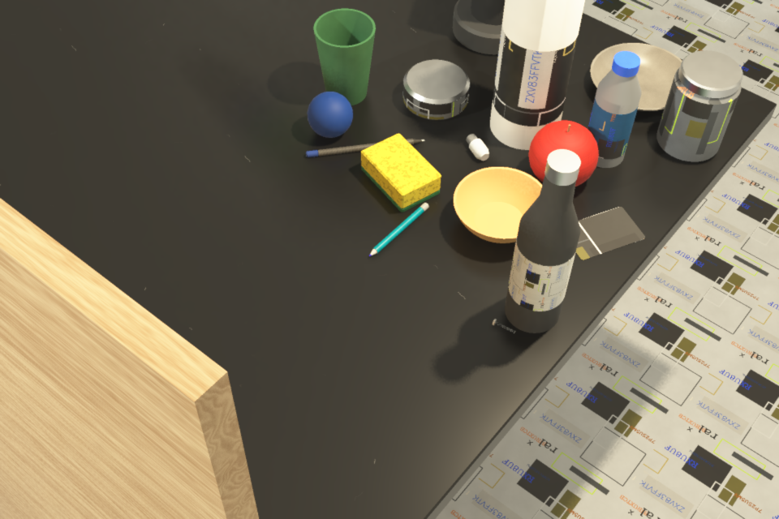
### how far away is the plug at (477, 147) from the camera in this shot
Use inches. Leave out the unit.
47.5

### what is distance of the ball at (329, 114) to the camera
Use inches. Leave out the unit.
47.0

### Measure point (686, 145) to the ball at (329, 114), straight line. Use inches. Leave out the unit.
17.1

